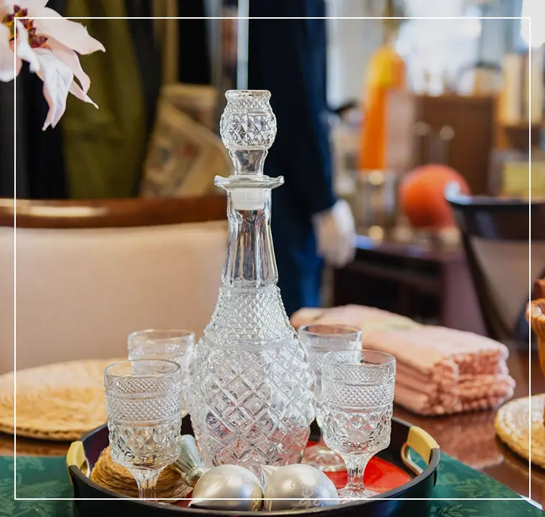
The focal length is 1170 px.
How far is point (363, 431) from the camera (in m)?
0.976
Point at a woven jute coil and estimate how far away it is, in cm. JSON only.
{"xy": [128, 483], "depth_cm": 99.0}
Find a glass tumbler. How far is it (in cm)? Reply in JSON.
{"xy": [358, 409], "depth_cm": 97.4}
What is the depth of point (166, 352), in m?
1.176
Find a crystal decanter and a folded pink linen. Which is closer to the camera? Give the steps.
Crystal decanter: pixel (251, 317), depth: about 100.9 cm
Folded pink linen: pixel (427, 359), depth: about 125.4 cm
Compare the depths: 100.9 < 125.4
Closer: crystal decanter
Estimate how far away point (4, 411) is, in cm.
121.0
